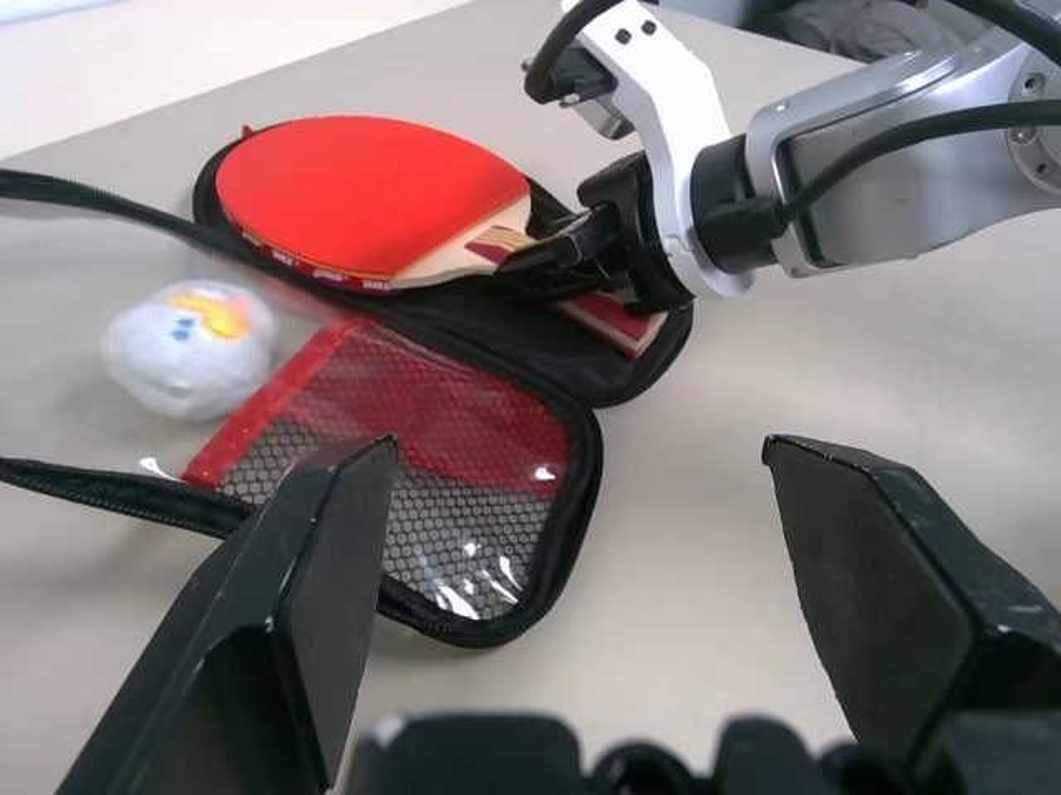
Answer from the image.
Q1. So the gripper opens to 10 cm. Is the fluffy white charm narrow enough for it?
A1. Yes

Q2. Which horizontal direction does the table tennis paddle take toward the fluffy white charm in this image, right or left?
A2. Left

